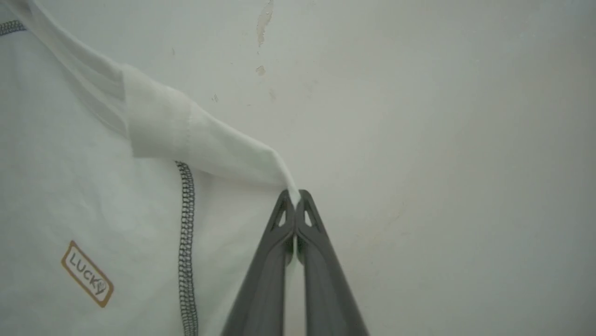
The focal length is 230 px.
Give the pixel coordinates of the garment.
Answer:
(83,186)

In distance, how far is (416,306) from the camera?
0.39 metres

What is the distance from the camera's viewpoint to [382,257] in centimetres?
39.2

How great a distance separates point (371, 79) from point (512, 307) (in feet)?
1.47

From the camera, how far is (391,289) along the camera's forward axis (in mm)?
399

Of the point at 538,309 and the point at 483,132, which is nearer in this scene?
the point at 483,132

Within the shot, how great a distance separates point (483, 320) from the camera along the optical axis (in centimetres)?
37.3

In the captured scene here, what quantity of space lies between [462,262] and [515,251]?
84 millimetres

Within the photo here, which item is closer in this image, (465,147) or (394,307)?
(465,147)

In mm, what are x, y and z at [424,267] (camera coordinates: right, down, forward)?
(217, 169, 379)

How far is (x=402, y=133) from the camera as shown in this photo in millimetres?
225

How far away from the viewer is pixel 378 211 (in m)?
0.38

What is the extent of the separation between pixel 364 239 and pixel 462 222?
0.16m

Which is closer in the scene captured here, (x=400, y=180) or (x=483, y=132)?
(x=483, y=132)

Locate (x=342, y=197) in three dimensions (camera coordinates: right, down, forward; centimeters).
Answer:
(7.9, 5.2, 39.1)

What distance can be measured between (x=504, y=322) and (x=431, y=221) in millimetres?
219

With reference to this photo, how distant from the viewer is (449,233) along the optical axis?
0.37 metres

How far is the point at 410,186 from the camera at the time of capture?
0.38 metres
